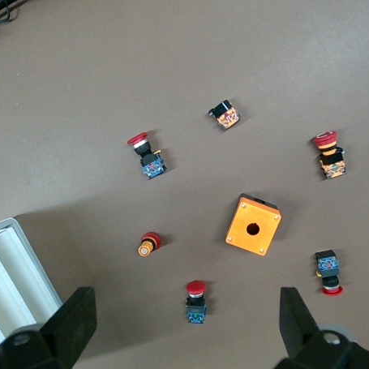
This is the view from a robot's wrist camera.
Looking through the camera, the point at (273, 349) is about 62.5 centimetres away.
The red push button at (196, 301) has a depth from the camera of 60.3 centimetres.
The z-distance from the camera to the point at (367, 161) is 51.7 centimetres.
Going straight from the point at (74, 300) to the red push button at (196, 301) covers 50.1 centimetres.
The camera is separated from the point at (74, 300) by 13.9 centimetres.
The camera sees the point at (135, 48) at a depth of 54.9 centimetres.
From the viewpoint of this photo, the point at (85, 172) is 61.3 centimetres away.
